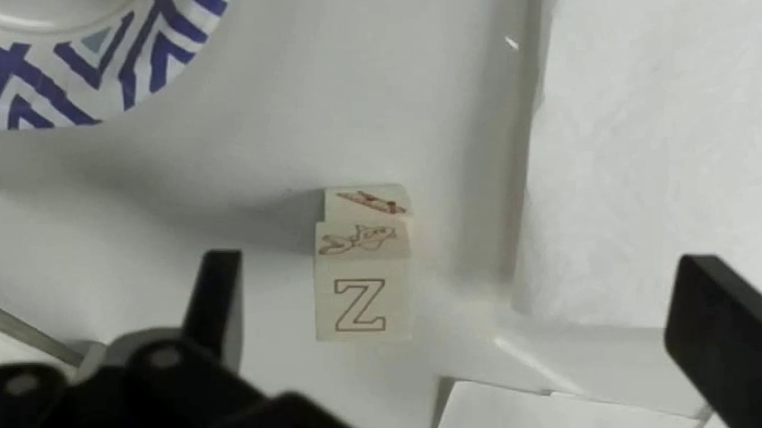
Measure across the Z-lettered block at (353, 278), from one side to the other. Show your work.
Physical size ≈ 3.3 cm
Edges: (314, 279), (408, 277)
Size in pixels = √((408 − 314)² + (279 − 277)²) = 94 px
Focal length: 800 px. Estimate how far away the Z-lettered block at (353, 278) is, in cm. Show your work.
Distance from the camera = focal length × physical size / size in pixels = 800 × 3.3 / 94 = 28.1 cm
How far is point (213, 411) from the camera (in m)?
0.10
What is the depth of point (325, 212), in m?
0.28
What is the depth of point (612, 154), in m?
0.27
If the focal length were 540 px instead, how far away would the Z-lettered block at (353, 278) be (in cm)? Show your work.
Distance from the camera = focal length × physical size / size in pixels = 540 × 3.3 / 94 = 19.0 cm
